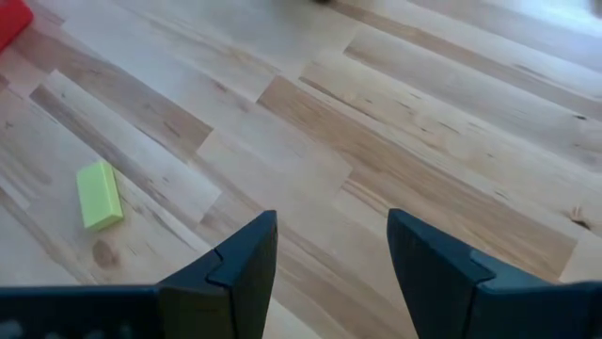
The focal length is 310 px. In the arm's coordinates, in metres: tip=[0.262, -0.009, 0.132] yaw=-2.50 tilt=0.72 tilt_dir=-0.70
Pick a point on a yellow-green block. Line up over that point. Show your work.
Yellow-green block: pixel (97, 185)
Going straight down, the gripper lands at: (357, 252)
Gap right in the picture ~ -0.238 m
Gap up in the picture ~ 0.063 m
Picture right, in the arm's axes = (cos(yaw), sin(yaw)) = (cos(-2.50), sin(-2.50)) = (-0.801, -0.598)
Picture up, in the arm's axes = (-sin(yaw), cos(yaw)) = (0.598, -0.801)
Move = gap right * picture right + gap up * picture up = -0.238 * (-0.801, -0.598) + 0.063 * (0.598, -0.801) = (0.228, 0.092) m
Goal = tip + move = (0.262, -0.009) + (0.228, 0.092) = (0.490, 0.083) m
Distance to move = sqrt(0.228**2 + 0.092**2) = 0.246 m
Lined up to begin with (within 0.02 m)? 0.246 >= 0.02, so no
